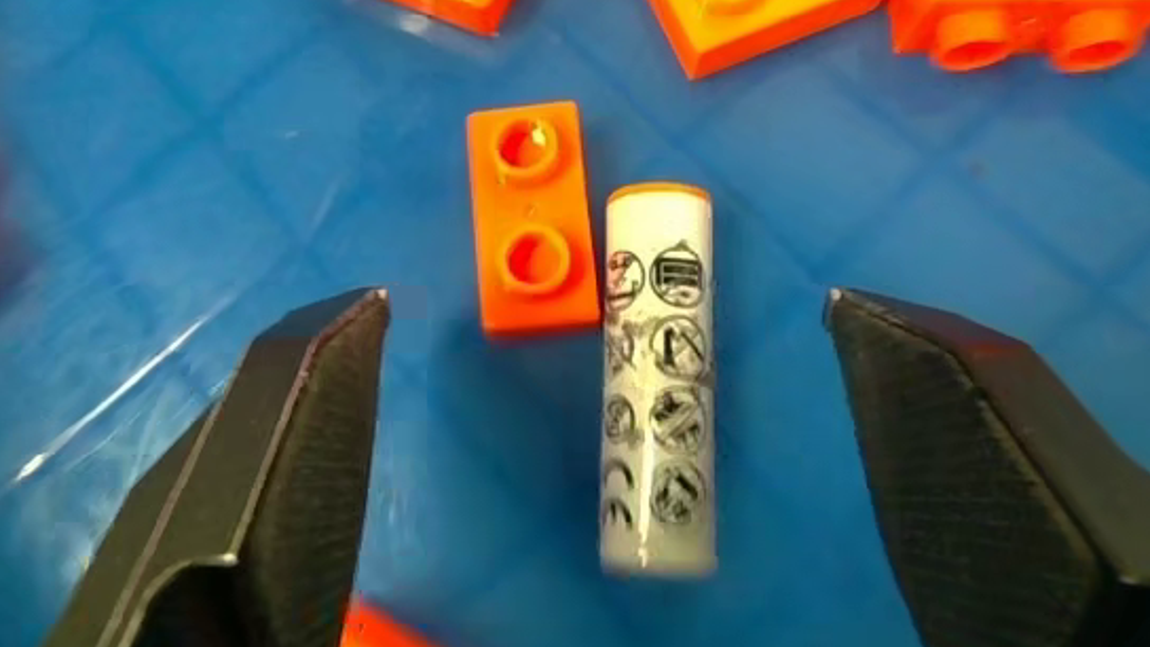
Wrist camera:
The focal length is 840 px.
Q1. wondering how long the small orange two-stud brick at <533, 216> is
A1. It measures roughly 3.3 centimetres.

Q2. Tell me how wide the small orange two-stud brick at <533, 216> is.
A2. Best guess: 1.6 centimetres.

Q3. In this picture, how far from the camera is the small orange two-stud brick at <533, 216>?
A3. It's about 11.8 centimetres away.

